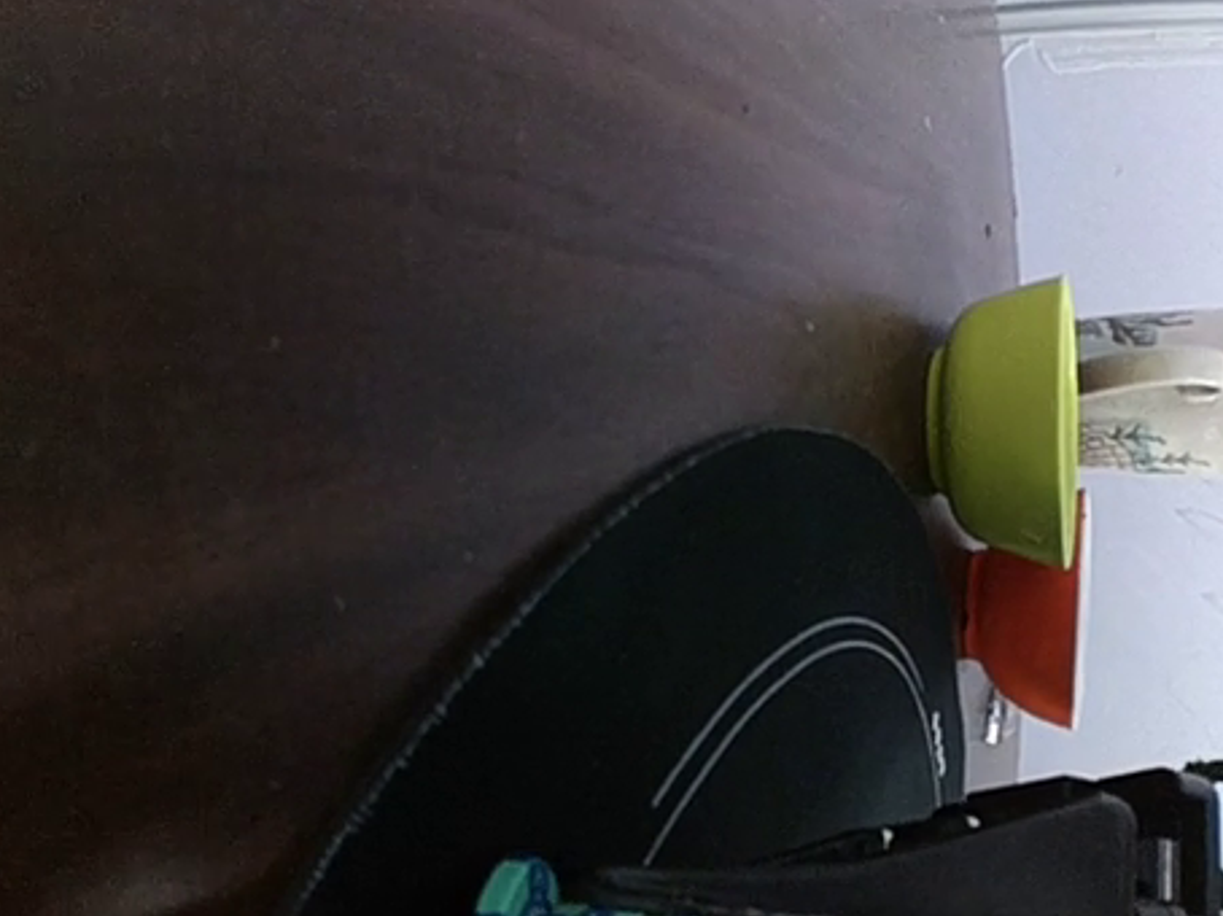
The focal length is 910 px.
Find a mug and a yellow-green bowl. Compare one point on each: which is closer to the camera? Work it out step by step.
Mug: pixel (1159, 373), depth ~ 37.2 cm
Yellow-green bowl: pixel (1003, 378), depth ~ 29.4 cm
Depths: 29.4 < 37.2
Closer: yellow-green bowl
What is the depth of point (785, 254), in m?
0.19
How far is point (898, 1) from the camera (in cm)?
29.6
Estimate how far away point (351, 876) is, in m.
0.08
